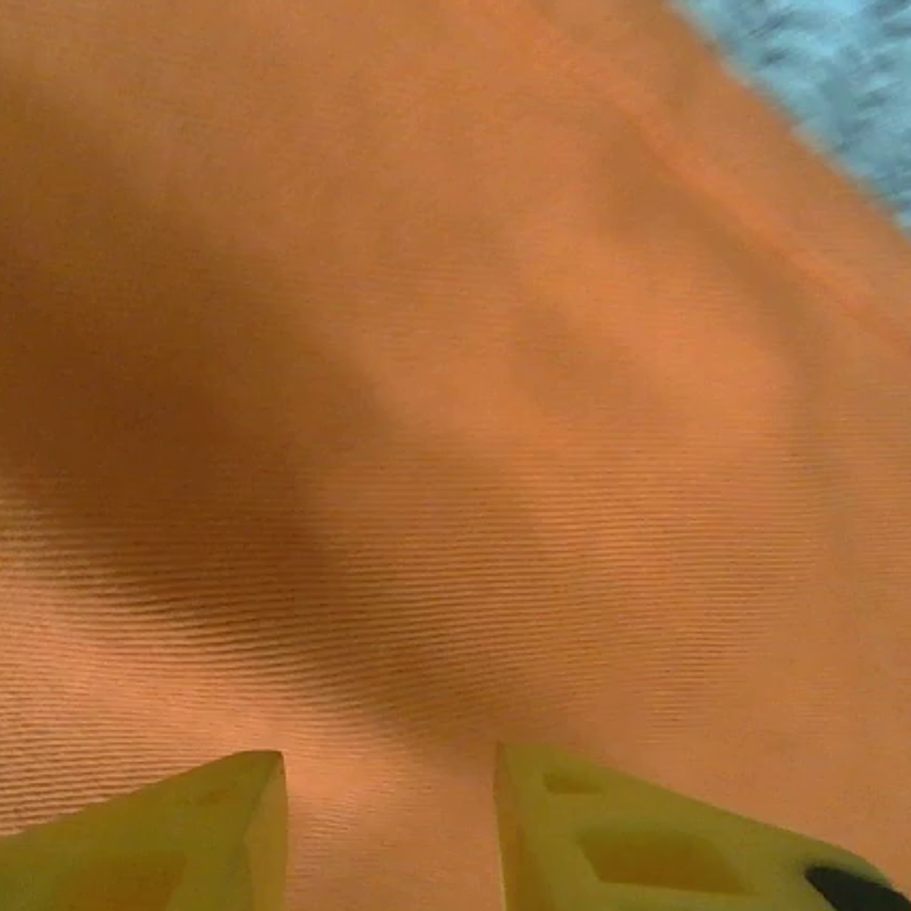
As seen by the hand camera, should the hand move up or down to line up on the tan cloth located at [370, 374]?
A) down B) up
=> B
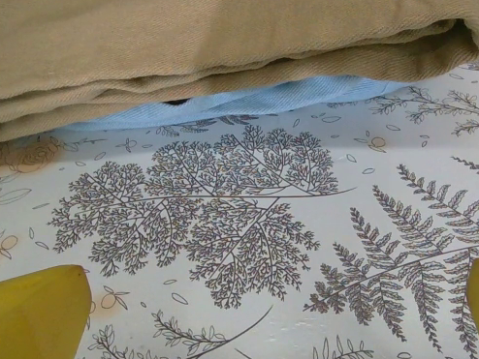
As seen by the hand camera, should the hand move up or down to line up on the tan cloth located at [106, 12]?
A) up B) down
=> A
